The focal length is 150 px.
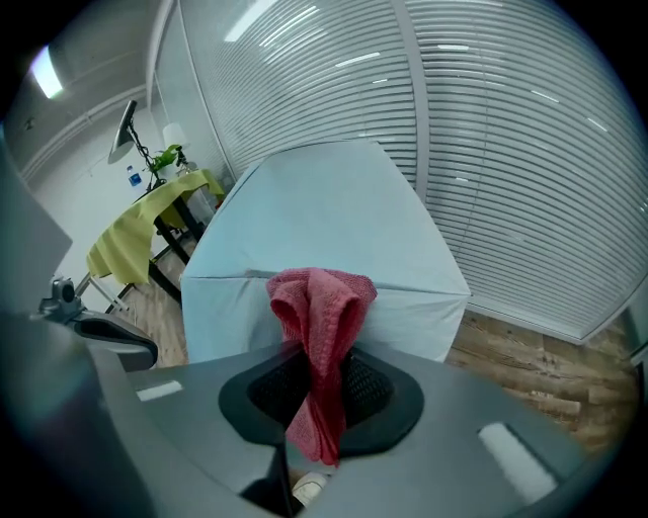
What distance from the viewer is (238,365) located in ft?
0.172

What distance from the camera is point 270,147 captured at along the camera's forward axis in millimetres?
637

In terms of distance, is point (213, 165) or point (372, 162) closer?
point (372, 162)

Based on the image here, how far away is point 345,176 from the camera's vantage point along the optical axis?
214mm

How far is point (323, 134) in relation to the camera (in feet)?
1.566

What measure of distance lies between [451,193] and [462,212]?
0.075 m

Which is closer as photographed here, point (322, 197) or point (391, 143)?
point (322, 197)

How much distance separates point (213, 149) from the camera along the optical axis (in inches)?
34.99

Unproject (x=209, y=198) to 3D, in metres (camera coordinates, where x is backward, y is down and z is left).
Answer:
(-1.698, -0.827, 1.560)

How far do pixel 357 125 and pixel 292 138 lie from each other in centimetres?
30.2

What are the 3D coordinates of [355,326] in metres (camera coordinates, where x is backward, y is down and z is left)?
(-0.082, 0.038, -0.018)

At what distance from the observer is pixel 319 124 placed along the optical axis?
0.462m

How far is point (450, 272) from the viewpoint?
138 mm

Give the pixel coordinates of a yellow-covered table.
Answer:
[153,218]

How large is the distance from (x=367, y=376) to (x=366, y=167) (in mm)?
265

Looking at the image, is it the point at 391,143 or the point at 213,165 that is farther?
the point at 213,165

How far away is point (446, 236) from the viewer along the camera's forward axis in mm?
462

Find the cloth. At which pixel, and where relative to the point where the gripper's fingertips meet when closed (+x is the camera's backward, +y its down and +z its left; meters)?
(319, 344), offset (0.025, -0.004, -0.004)
